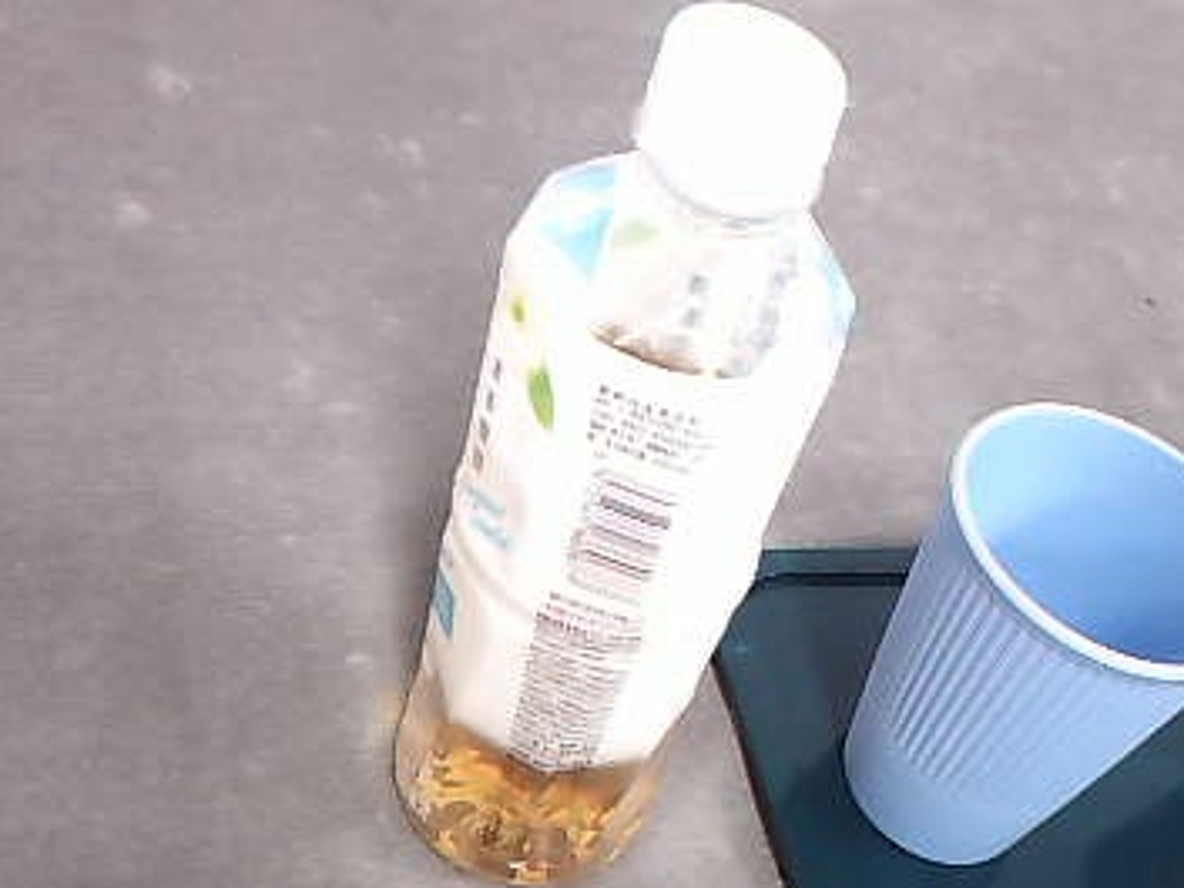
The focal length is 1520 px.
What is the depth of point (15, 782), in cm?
35.0
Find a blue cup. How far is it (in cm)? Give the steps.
Pixel: (1085, 588)
Edges: (985, 860), (1154, 436)
Size in the image = sqrt((1154 - 985)^2 + (860 - 436)^2) = 456 px
Physical size ≈ 11.9 cm
Depth = focal length * physical size / size in the image = 1520 * 11.9 / 456 = 39.7 cm
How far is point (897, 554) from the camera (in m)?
0.48
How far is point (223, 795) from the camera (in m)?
0.36
